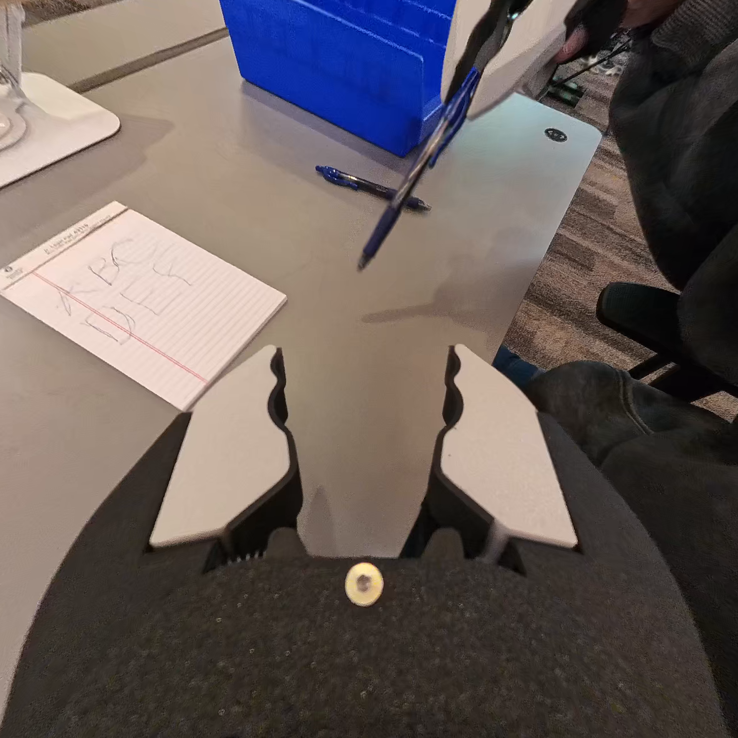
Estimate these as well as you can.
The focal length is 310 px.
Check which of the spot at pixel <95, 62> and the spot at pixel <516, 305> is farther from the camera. spot at pixel <95, 62>
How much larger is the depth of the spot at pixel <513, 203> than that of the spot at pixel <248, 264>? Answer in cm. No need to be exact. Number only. 9
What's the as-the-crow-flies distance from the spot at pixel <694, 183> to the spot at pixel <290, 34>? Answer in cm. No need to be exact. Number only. 43
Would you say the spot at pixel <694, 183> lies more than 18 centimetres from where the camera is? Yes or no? yes
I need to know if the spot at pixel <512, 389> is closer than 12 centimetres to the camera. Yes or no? yes
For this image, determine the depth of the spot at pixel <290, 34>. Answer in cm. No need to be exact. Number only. 35
